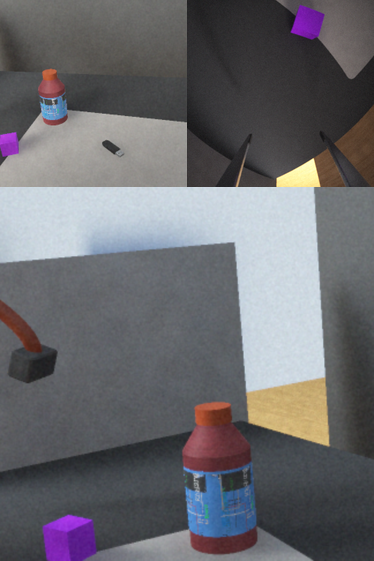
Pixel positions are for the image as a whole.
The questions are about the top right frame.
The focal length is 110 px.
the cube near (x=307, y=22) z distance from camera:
0.098 meters
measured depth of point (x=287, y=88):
0.156 meters
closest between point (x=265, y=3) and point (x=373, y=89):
Point (x=265, y=3)
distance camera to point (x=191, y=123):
0.188 meters
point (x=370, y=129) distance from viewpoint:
0.352 meters
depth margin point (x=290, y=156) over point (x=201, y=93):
0.050 meters
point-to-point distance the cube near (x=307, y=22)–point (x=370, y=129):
0.509 meters
